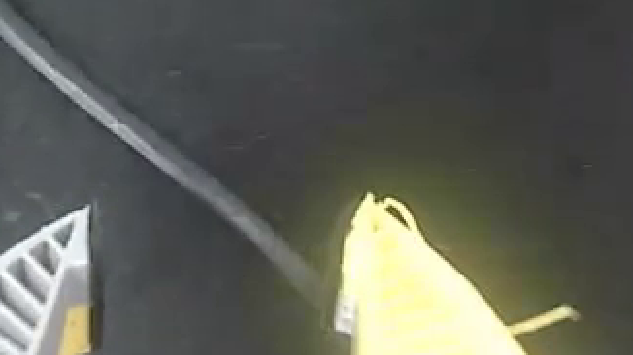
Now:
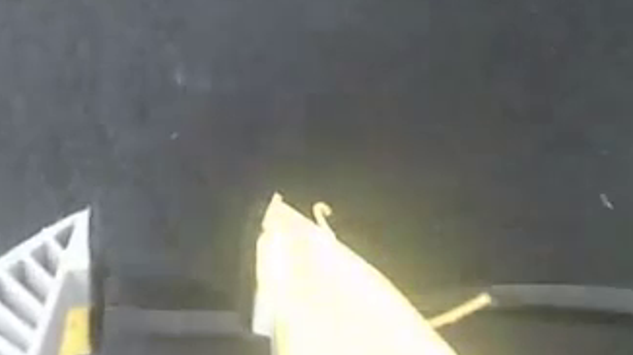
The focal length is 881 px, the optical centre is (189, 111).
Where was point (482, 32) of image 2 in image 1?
[280, 124]
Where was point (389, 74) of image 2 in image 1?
[201, 183]
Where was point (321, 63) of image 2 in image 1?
[134, 186]
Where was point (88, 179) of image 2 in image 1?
out of view
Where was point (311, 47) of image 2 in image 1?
[122, 174]
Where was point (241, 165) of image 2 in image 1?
hidden
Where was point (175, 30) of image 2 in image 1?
out of view
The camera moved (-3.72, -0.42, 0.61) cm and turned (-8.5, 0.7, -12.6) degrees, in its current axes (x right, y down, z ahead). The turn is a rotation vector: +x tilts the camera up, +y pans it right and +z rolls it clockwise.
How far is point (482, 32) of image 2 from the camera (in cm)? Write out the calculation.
Same point in image 1: (280, 124)
Lens distortion: small
Corrected for the turn = (280, 124) rotated by (8.5, -0.7, 12.6) degrees = (279, 12)
Shift in x = 279 - 482 = -203 px
Pixels from centre = 279 - 189 = 90 px
Depth = (focal length × move right - pixels from centre × move ahead) / shift = (881 × (-3.72) - 90 × 0.61) / (-203) = (-3277.32 - 54.9) / (-203) = -3332.22 / (-203) = 16.4 cm
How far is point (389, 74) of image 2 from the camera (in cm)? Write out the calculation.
Same point in image 1: (201, 183)
Lens distortion: small
Corrected for the turn = (201, 183) rotated by (8.5, -0.7, 12.6) degrees = (189, 53)
Shift in x = 189 - 389 = -200 px
Pixels from centre = 189 - 189 = 0 px
Depth = (focal length × move right - pixels from centre × move ahead) / shift = (881 × (-3.72) - 0 × 0.61) / (-200) = (-3277.32 - 0) / (-200) = -3277.32 / (-200) = 16.4 cm
